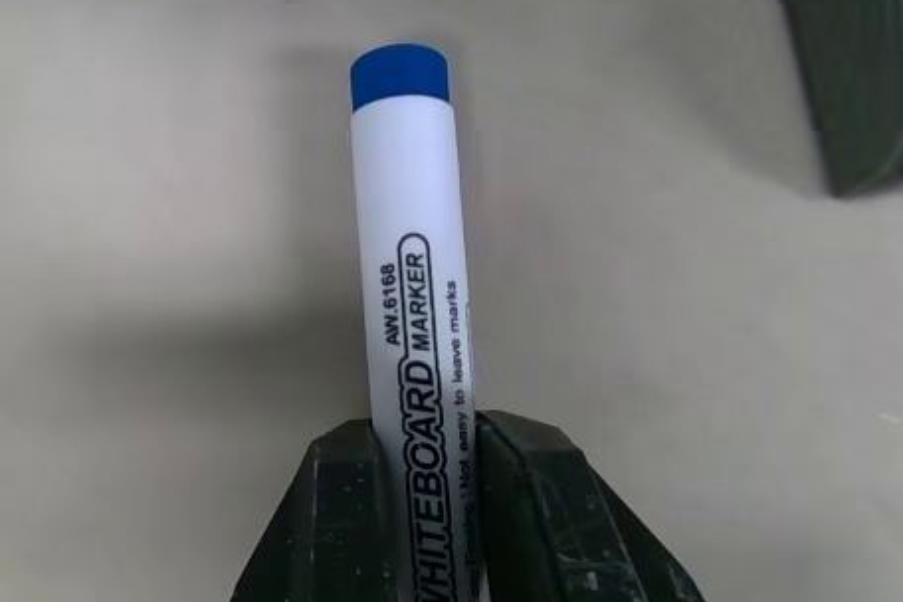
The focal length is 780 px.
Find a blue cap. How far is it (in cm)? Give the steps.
Position in the image: (401, 74)
Edge pixels: (350, 79), (447, 71)
Apparent size = sqrt((447 - 350)^2 + (79 - 71)^2) = 97 px
Physical size: about 1.2 cm
Distance from the camera = focal length * physical size / apparent size = 780 * 1.2 / 97 = 9.6 cm
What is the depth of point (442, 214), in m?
0.098
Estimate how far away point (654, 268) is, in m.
0.112
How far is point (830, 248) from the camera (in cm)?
11.1
